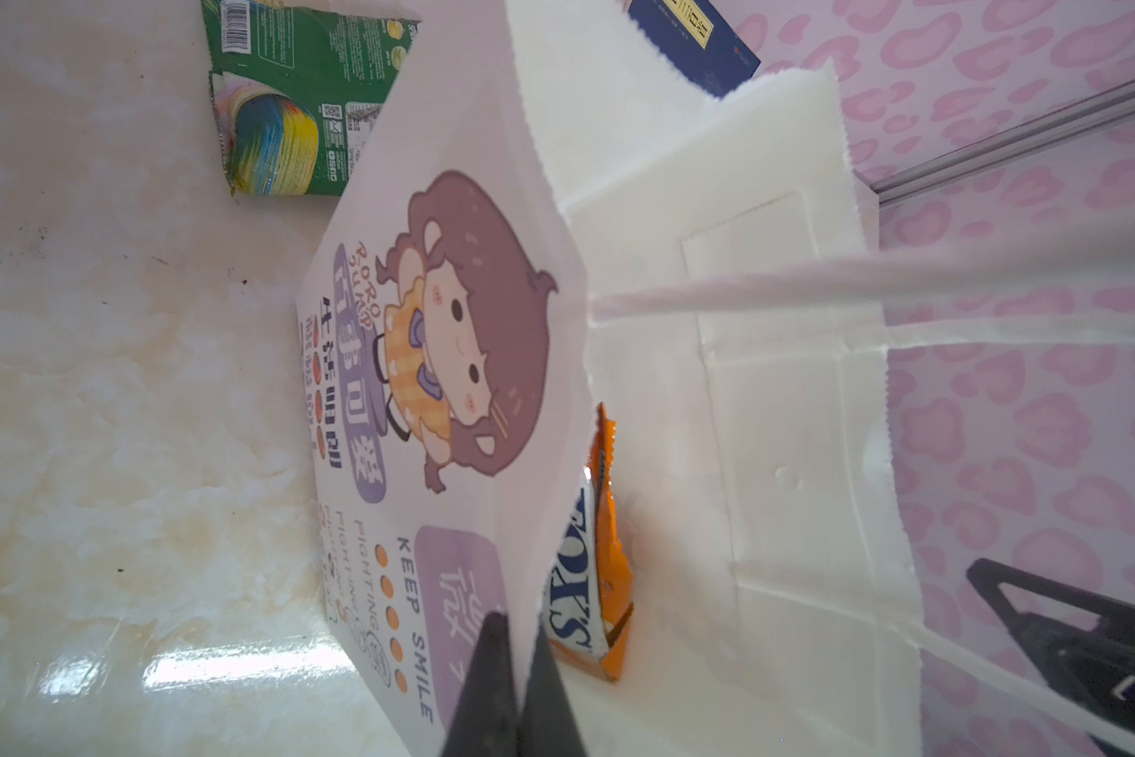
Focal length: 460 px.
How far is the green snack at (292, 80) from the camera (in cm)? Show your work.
True size ≈ 12.8 cm
Endpoints: (266, 193), (309, 8)
Apparent size = sqrt((309 - 266)^2 + (193 - 8)^2) = 190 px
Depth = focal length * true size / apparent size = 460 * 12.8 / 190 = 31.0 cm
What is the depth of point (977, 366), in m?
0.654
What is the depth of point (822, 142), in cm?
14.1
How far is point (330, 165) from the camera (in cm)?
29.2
